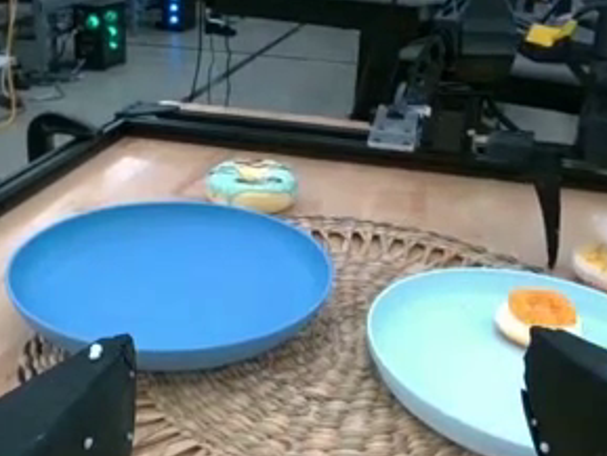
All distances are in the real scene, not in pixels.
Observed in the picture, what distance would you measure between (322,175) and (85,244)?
0.29 meters

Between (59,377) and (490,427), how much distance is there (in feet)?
0.96

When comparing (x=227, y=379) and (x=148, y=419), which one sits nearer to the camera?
(x=148, y=419)

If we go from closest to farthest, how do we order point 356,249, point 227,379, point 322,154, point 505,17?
1. point 227,379
2. point 356,249
3. point 505,17
4. point 322,154

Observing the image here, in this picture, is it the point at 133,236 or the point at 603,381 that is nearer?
the point at 603,381

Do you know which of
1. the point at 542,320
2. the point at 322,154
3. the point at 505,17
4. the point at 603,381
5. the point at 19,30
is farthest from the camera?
the point at 19,30

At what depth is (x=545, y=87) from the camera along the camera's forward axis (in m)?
0.98

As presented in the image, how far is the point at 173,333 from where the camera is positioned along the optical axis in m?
0.39

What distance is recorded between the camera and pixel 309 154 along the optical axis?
73.4 centimetres

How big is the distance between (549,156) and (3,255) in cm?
40.4

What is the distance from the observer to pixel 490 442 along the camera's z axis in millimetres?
310

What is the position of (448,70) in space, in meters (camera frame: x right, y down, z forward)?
(0.141, -0.155, 0.678)

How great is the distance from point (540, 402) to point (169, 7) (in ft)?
16.67

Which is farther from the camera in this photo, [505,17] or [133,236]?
[505,17]

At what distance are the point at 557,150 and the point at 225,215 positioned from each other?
250mm

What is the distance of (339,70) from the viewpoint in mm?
4145

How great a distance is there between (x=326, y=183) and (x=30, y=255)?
323 mm

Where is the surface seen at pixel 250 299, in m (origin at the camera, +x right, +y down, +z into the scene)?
(-0.034, 0.045, 0.427)

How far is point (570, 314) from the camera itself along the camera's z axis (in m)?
0.41

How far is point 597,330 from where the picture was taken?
1.382 feet

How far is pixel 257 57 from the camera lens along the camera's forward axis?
168.87 inches

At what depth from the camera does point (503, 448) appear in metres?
0.31

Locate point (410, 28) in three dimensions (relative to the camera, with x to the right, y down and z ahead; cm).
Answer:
(16.4, -30.8, 106.3)
